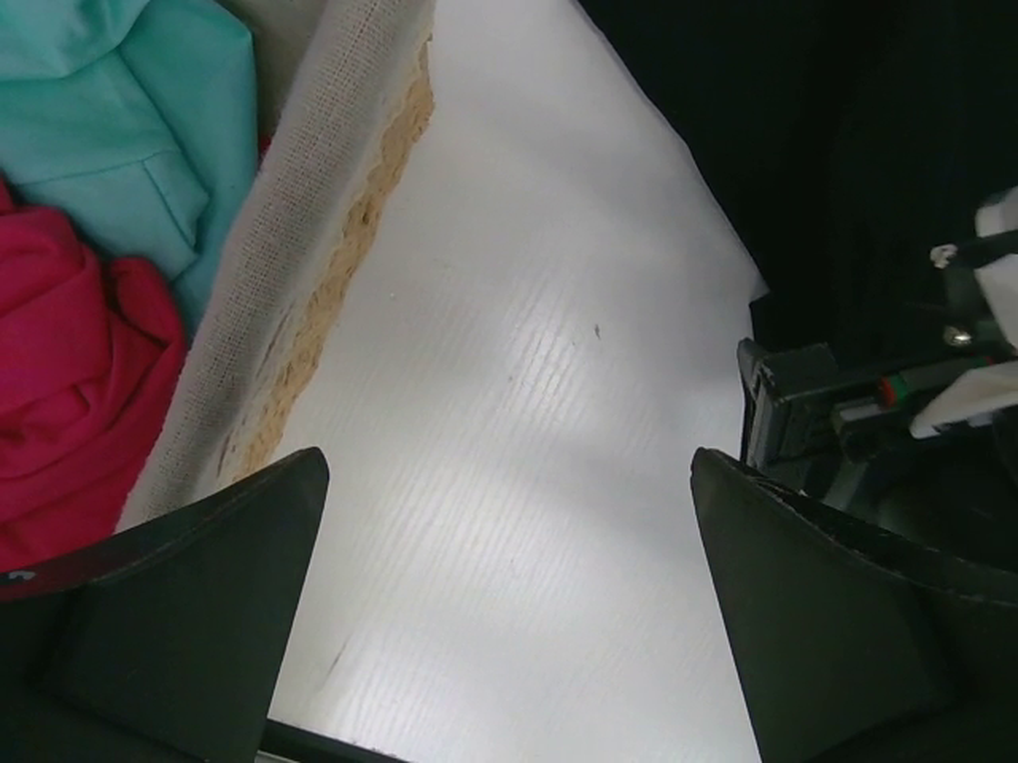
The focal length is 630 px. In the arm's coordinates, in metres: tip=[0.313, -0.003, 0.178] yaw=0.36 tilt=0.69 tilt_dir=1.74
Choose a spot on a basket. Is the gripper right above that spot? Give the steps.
Basket: at (318, 207)
Going straight down, the gripper lands at: (457, 357)
Error right in the picture ≈ -0.038 m
Error up in the picture ≈ 0.057 m
Picture right, in the arm's axes = (cos(yaw), sin(yaw)) = (cos(0.36), sin(0.36)) = (0.936, 0.352)
Picture up, in the arm's axes = (-sin(yaw), cos(yaw)) = (-0.352, 0.936)
Move = error right × picture right + error up × picture up = -0.038 × (0.936, 0.352) + 0.057 × (-0.352, 0.936) = (-0.056, 0.040) m
New position = tip + move = (0.313, -0.003) + (-0.056, 0.040) = (0.257, 0.037) m
Length of the move = √((-0.056)² + 0.040²) = 0.069 m
Lined up (within 0.02 m)? 0.069 ≥ 0.02, so no
